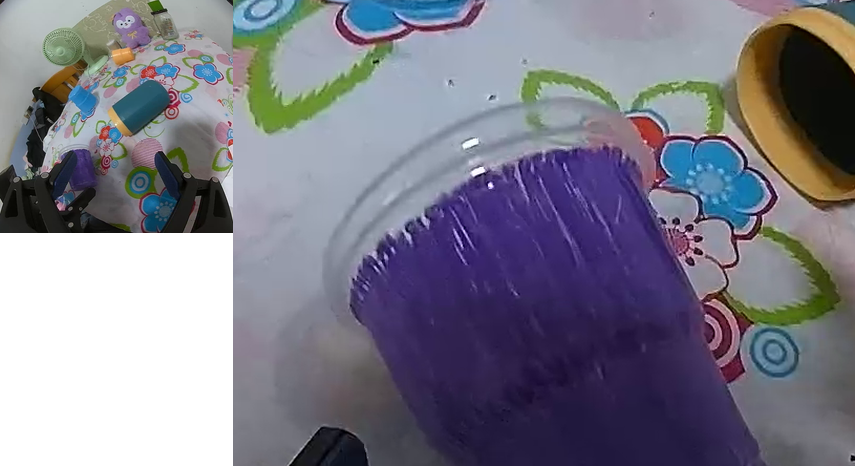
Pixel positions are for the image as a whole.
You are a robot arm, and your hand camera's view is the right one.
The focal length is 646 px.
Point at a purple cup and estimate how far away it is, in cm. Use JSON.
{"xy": [562, 367], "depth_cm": 10.7}
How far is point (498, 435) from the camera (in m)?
0.11
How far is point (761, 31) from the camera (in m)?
0.20
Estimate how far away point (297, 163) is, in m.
0.19
